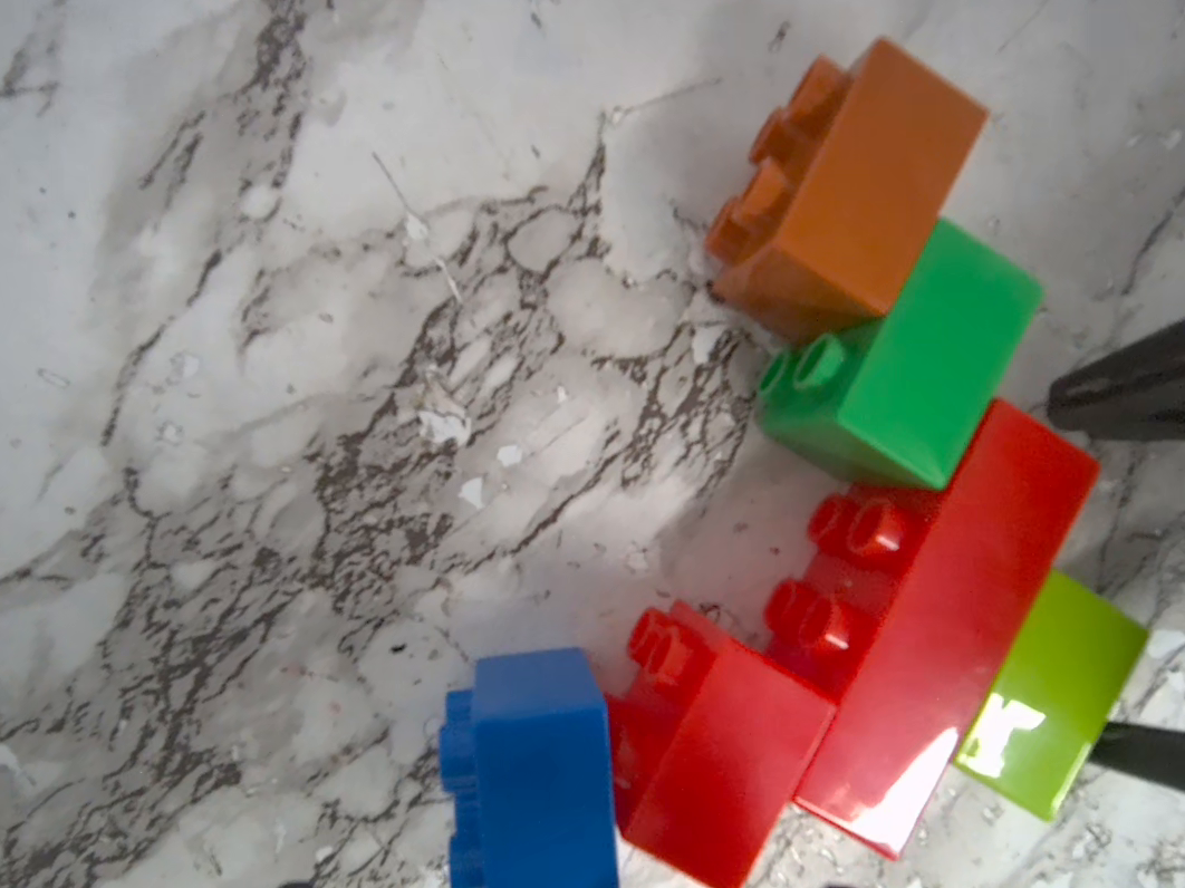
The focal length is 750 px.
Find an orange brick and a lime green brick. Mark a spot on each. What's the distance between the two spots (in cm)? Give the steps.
Orange brick: pixel (857, 158), depth ≈ 10.6 cm
Lime green brick: pixel (1073, 656), depth ≈ 12.0 cm
Gap across the image ≈ 8.0 cm
Depth gap = 12.0 - 10.6 = 1.4 cm
Distance = √(gap across the image² + depth gap²) = √(8.0² + 1.4²) = 8.1 cm
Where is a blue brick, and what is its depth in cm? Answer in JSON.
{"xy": [522, 740], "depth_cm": 10.3}
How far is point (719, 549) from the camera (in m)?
0.14
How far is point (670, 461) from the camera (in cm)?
13.7
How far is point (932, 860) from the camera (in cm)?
14.5
